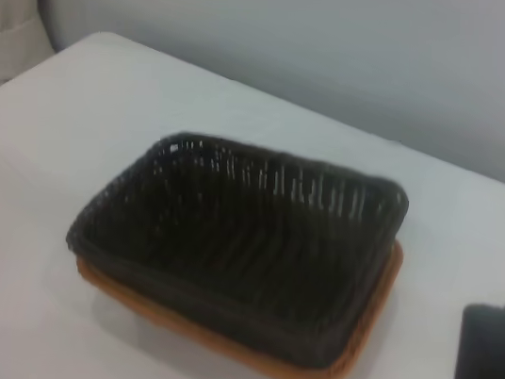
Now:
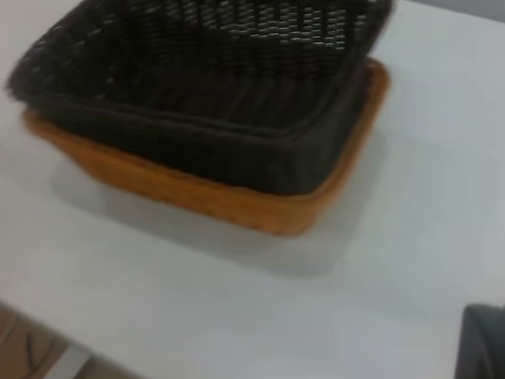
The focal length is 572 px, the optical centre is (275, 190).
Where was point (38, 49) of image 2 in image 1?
[99, 203]
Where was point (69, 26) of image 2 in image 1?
[127, 180]
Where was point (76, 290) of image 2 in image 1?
out of view
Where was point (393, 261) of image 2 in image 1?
out of view
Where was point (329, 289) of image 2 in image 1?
out of view
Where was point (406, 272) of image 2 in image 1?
out of view
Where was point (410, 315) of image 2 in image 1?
out of view
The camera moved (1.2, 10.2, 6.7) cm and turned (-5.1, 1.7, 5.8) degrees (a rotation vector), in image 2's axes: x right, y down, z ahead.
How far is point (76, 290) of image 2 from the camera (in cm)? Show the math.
In image 1: out of view, so can't triangulate
Depth ≈ 49.2 cm
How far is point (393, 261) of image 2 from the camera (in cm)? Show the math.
In image 1: out of view, so can't triangulate
Depth ≈ 49.3 cm
